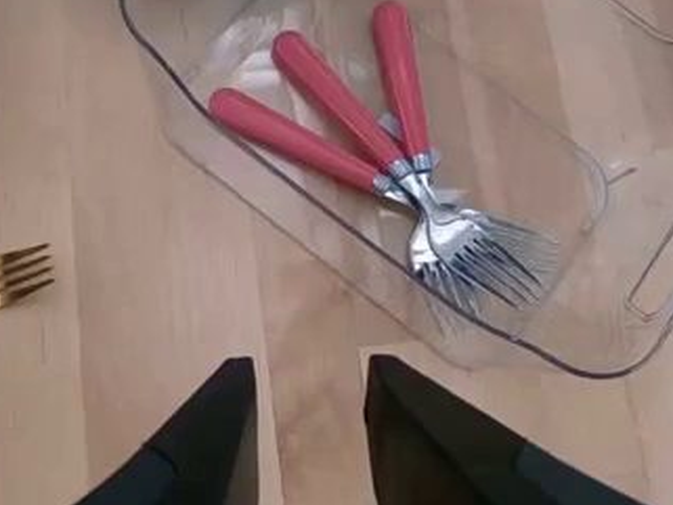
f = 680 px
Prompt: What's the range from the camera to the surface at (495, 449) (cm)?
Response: 7.5 centimeters

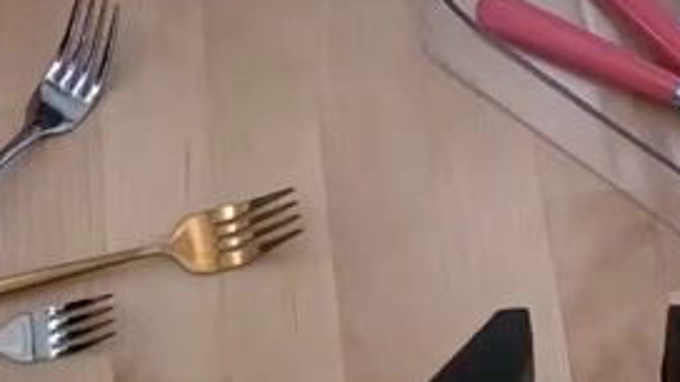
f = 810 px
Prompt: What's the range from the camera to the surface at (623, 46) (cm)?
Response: 35.5 centimeters

